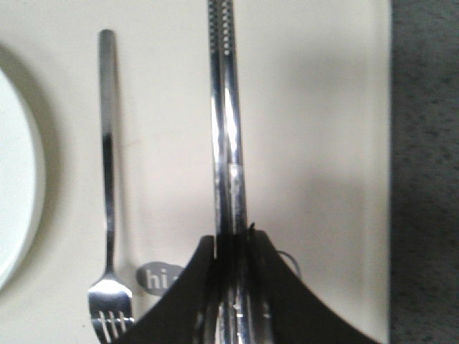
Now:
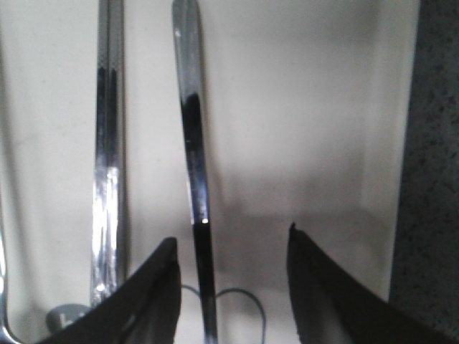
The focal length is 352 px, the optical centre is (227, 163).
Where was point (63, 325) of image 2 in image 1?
[148, 278]
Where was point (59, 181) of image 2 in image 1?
[153, 172]
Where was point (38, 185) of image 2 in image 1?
[138, 174]
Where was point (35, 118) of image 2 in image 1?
[140, 129]
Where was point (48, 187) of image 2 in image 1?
[145, 176]
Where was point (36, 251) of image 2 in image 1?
[133, 221]
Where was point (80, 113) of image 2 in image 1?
[171, 125]
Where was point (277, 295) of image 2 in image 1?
[307, 255]
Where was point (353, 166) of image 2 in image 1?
[360, 160]
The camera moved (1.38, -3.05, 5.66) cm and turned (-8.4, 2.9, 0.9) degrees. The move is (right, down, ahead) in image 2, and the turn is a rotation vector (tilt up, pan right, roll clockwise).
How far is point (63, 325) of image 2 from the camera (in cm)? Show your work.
Same point in image 1: (148, 278)
Lens distortion: small
Corrected for the turn = (148, 278) rotated by (8.4, -2.9, -0.9) degrees = (134, 225)
Disparity in y = 225 - 325 = -100 px
Pixels from centre = 225 - 163 = 62 px
Depth = (focal length * move down - pixels from centre * move ahead) / disparity = (352 * (-3.05) - 62 * 5.66) / (-100) = (-1073.6 - 350.92) / (-100) = -1424.52 / (-100) = 14.2 cm
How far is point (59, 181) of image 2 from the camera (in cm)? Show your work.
Same point in image 1: (153, 172)
Lens distortion: small
Corrected for the turn = (153, 172) rotated by (8.4, -2.9, -0.9) degrees = (133, 121)
Disparity in x = 133 - 59 = 74 px
Pixels from centre = 133 - 227 = -94 px
Depth = (focal length * move right - pixels from centre * move ahead) / disparity = (352 * 1.38 - (-94) * 5.66) / 74 = (485.76 - (-532.04)) / 74 = 1017.8 / 74 = 13.8 cm
